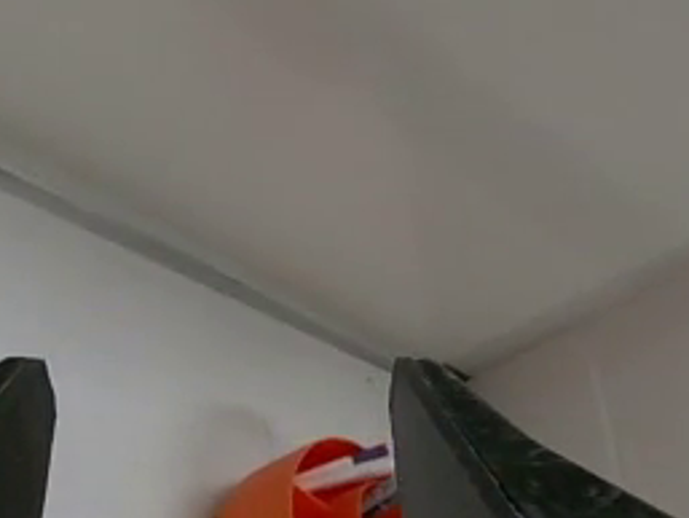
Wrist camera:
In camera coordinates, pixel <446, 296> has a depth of 1021 millimeters.
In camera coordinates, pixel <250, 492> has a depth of 767 millimeters.
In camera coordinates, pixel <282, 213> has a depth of 885 millimeters.
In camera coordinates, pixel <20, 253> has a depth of 759 millimeters.
